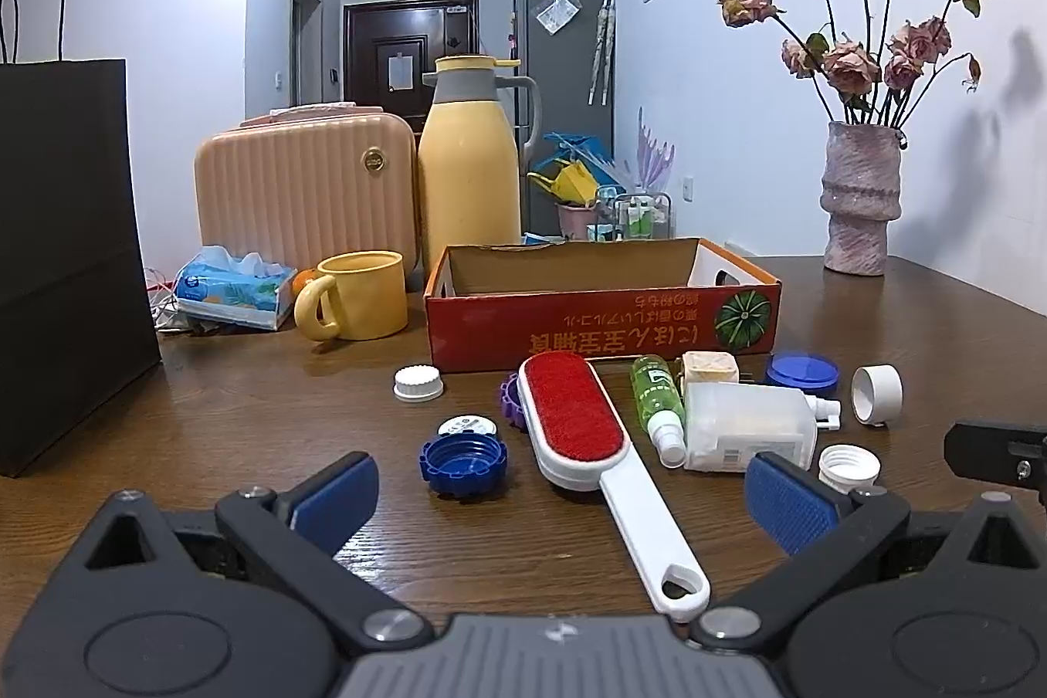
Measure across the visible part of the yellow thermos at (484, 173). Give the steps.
Physical size ~ 14.4 cm
Endpoints: (418, 172), (524, 175)
Apparent size = sqrt((524 - 418)**2 + (175 - 172)**2) = 106 px
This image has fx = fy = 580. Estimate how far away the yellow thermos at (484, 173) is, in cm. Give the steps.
Depth = focal length * physical size / apparent size = 580 * 14.4 / 106 = 78.8 cm
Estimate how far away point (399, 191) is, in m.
0.707
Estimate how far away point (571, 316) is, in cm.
49.9
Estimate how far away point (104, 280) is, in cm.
42.3
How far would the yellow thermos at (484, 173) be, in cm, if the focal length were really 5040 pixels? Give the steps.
Depth = focal length * physical size / apparent size = 5040 * 14.4 / 106 = 684.7 cm
